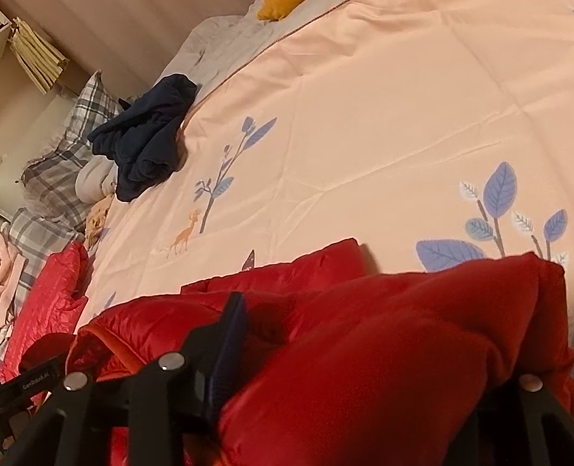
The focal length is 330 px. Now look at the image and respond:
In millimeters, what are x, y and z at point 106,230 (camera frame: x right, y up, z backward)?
(-464, 3, -766)

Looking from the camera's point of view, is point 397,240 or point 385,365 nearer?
point 385,365

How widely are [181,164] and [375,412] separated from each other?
0.666 m

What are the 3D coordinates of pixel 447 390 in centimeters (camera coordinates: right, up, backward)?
(3.5, -3.5, -6.1)

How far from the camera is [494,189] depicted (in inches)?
7.35

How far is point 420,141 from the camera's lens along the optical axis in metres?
0.256

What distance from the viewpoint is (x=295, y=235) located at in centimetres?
29.9

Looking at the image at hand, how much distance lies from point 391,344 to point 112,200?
92.9cm

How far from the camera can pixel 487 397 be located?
70mm

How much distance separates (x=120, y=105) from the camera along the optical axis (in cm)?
124.0

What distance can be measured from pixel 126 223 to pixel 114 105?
31.48 inches

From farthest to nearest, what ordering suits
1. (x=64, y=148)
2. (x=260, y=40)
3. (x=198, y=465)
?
(x=64, y=148) → (x=260, y=40) → (x=198, y=465)

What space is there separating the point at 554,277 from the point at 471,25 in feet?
1.134

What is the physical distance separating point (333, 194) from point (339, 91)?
180 mm

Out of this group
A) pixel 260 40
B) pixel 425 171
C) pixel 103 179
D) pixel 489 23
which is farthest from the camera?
pixel 103 179

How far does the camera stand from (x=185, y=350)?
0.091 meters

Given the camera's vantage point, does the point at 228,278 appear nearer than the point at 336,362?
No

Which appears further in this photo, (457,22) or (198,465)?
(457,22)

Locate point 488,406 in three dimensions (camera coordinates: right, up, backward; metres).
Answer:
(0.053, -0.048, -0.068)

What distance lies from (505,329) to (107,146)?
833 mm

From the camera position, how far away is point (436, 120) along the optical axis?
254 mm

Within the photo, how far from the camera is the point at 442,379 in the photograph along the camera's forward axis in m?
0.063

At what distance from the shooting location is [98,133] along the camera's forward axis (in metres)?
0.696
